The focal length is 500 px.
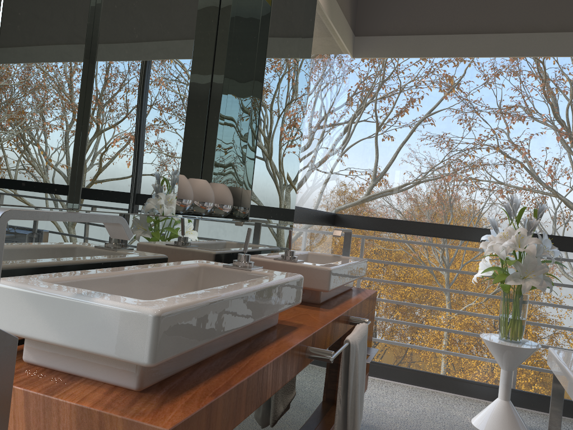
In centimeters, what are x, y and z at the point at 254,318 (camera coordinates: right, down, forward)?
(-7, 24, 111)

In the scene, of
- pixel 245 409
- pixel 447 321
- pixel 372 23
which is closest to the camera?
pixel 245 409

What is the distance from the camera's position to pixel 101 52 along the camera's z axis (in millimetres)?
1118

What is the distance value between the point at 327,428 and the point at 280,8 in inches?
65.1

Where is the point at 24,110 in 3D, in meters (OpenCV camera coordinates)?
(-0.51, -0.19, 0.96)

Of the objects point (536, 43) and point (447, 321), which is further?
point (447, 321)

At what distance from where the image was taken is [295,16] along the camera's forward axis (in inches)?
89.4

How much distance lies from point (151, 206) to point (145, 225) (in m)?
0.06

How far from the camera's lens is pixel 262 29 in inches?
79.2

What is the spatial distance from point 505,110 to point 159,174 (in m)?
13.0

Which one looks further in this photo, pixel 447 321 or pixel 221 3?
pixel 447 321

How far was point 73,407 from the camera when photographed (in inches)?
29.1

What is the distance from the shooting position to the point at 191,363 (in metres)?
0.95

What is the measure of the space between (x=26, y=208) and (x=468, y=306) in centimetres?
3502

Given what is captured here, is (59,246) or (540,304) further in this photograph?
(540,304)

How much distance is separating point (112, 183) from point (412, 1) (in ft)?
9.42

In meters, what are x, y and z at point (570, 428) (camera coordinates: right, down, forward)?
(1.61, 1.24, 2.82)

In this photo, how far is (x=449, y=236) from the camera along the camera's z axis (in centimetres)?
326

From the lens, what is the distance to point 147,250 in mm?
1388

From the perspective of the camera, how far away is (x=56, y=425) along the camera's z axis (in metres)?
0.75

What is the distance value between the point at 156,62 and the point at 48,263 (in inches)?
23.2

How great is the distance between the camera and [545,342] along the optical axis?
436 centimetres

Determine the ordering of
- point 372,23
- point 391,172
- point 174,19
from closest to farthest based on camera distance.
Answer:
point 174,19
point 372,23
point 391,172
